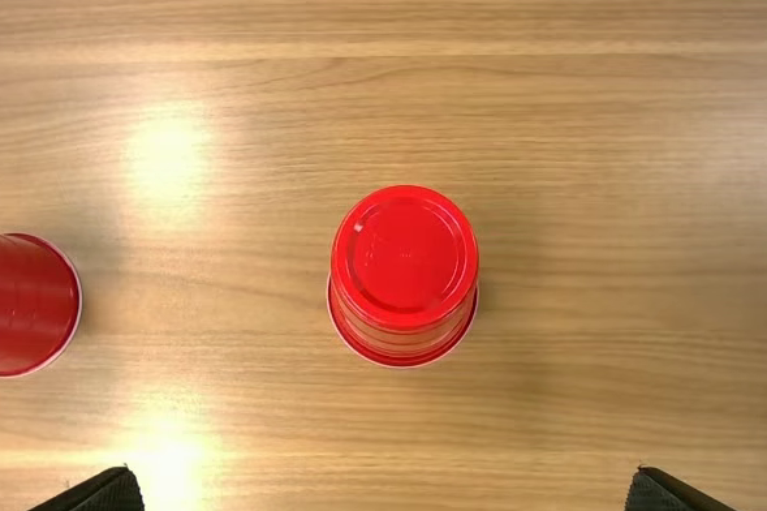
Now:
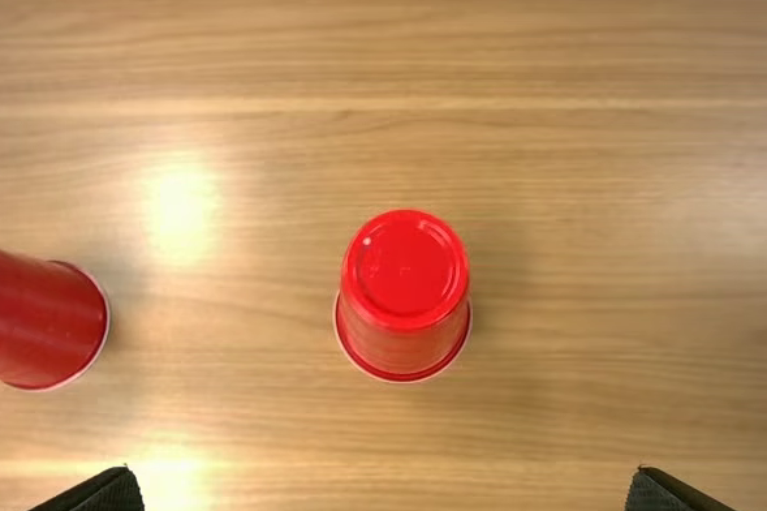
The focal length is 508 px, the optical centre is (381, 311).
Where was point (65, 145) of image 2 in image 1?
[21, 99]
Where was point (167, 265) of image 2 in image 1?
[142, 237]
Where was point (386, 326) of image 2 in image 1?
[382, 323]
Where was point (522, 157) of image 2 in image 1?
[538, 112]
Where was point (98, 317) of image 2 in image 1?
[69, 296]
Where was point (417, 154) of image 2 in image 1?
[419, 109]
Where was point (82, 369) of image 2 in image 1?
[54, 354]
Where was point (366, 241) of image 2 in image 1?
[358, 227]
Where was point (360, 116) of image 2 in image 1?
[354, 64]
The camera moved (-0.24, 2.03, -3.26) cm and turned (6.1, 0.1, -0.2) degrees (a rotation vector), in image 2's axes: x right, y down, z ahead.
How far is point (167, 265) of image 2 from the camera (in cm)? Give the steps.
Same point in image 1: (142, 237)
Lens distortion: small
With the camera's turn undone = (142, 237) rotated by (-6.1, -0.1, 0.2) degrees = (143, 291)
Parallax in y = 291 - 265 = 26 px
Pixels from centre = 291 - 311 = -20 px
Depth = (focal length · move down - pixels from centre · move ahead) / parallax = (508 · 2.03 - (-20) · (-3.26)) / 26 = (1031.24 - 65.2) / 26 = 966.04 / 26 = 37.2 cm
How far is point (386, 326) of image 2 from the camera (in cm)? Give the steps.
Same point in image 1: (382, 323)
Lens distortion: small
With the camera's turn undone = (382, 323) rotated by (-6.1, -0.1, 0.2) degrees = (381, 377)
Parallax in y = 377 - 326 = 51 px
Pixels from centre = 377 - 311 = 66 px
Depth = (focal length · move down - pixels from centre · move ahead) / parallax = (508 · 2.03 - 66 · (-3.26)) / 51 = (1031.24 - (-215.16)) / 51 = 1246.4 / 51 = 24.4 cm
